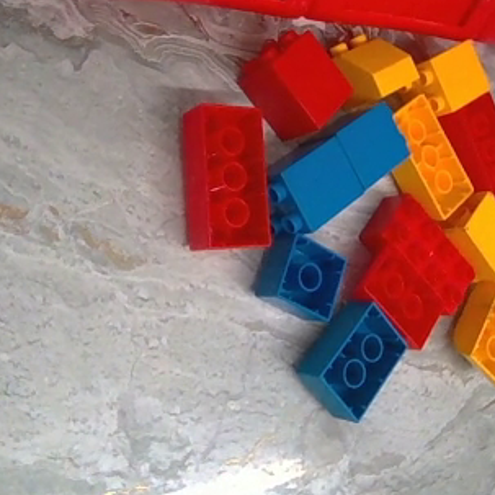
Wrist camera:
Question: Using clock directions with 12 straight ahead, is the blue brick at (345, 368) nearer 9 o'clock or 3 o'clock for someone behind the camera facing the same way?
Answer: 3 o'clock.

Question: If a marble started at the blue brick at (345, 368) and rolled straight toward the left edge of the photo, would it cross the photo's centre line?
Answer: Yes.

